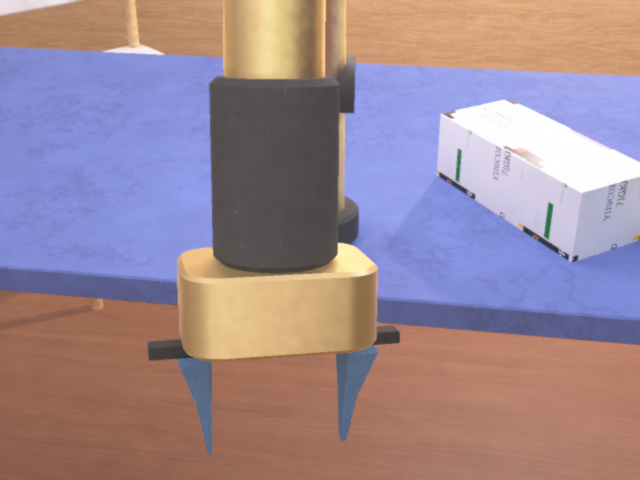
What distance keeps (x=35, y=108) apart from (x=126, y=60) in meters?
0.231

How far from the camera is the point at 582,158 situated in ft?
3.065

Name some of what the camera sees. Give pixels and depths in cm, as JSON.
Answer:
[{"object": "box", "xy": [542, 177], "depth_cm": 91.2}]

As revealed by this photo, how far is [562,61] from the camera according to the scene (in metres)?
3.398

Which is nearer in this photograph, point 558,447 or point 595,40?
point 558,447

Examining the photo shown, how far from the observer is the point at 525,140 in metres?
0.976

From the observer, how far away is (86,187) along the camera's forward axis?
1061 millimetres

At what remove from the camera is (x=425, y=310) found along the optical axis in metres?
0.851

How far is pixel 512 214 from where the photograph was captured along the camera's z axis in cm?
97.1

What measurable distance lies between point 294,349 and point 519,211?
0.624m

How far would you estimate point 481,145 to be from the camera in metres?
0.990

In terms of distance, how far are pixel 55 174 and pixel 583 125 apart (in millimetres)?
691

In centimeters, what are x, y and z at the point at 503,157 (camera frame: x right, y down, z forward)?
(19.5, -8.8, 96.1)

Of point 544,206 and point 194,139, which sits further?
point 194,139

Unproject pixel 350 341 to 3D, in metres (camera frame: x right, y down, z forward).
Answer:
(0.013, 0.043, 0.386)

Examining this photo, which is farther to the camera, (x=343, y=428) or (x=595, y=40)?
(x=595, y=40)

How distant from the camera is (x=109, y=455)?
66.52 inches

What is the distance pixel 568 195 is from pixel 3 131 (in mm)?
749
